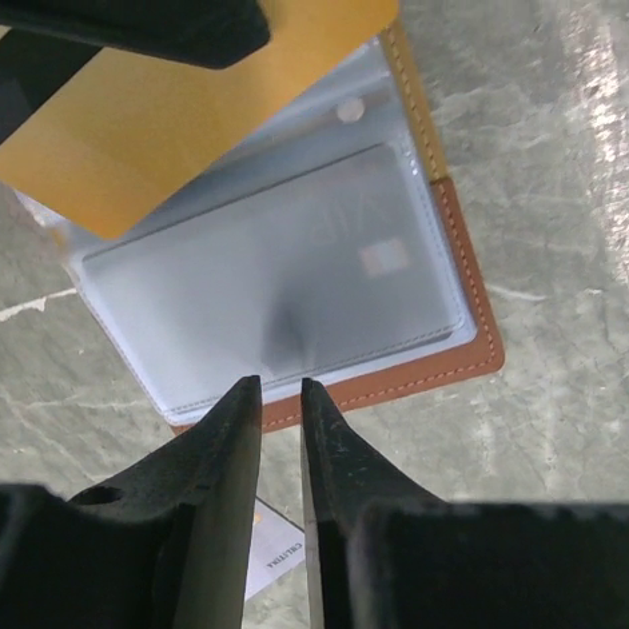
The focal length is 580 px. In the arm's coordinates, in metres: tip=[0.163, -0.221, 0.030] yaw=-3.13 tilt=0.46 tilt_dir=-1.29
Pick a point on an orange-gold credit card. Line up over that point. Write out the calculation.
Orange-gold credit card: at (95, 126)
Spot straight below the gripper: (288, 367)
Error right in the picture ≈ -0.036 m
Error up in the picture ≈ 0.065 m
Picture right, in the arm's axes = (cos(yaw), sin(yaw)) = (cos(-3.13), sin(-3.13)) = (-1.000, -0.012)
Picture up, in the arm's axes = (-sin(yaw), cos(yaw)) = (0.012, -1.000)
Move = error right * picture right + error up * picture up = -0.036 * (-1.000, -0.012) + 0.065 * (0.012, -1.000) = (0.037, -0.065) m
Goal = tip + move = (0.163, -0.221) + (0.037, -0.065) = (0.200, -0.286) m
Length of the move = sqrt(0.037^2 + (-0.065)^2) = 0.075 m
Lined up before the move (within 0.02 m)? 0.075 >= 0.02, so no
